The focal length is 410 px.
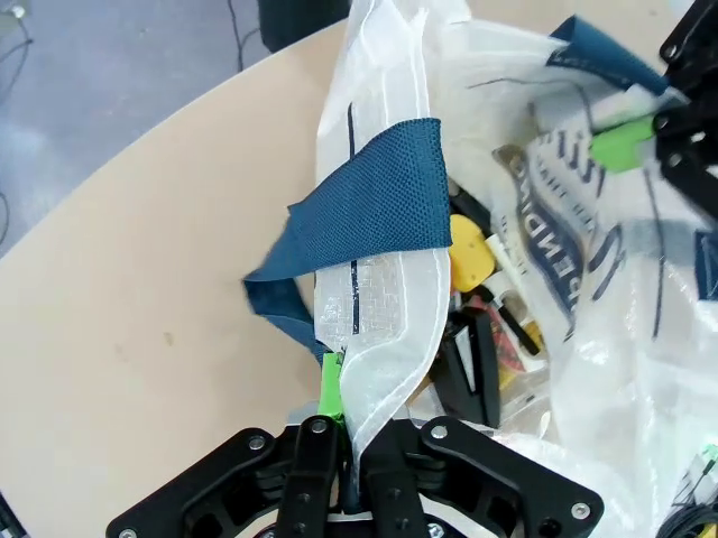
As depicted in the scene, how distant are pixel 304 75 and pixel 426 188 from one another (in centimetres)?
31.4

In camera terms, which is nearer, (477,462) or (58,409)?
(477,462)

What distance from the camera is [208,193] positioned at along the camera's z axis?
1.167 feet

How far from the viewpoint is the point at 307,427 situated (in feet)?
0.356

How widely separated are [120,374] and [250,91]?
1.005 ft

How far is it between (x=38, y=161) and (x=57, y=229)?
54.78 inches

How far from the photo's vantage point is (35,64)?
4.104 ft

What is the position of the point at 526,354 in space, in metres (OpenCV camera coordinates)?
(0.135, 0.065, 0.305)

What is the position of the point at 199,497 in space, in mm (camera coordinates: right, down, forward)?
(-38, 52, 81)

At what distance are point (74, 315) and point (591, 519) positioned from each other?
0.440 m

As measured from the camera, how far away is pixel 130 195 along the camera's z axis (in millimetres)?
352

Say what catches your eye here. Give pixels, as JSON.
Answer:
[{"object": "navy strap handle", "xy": [370, 202]}]

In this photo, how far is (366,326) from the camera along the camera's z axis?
13.4cm

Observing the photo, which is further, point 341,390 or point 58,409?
point 58,409

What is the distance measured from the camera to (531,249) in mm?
310

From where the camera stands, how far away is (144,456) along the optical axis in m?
0.340

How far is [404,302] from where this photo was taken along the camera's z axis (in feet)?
0.398

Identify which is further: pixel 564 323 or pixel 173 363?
pixel 173 363
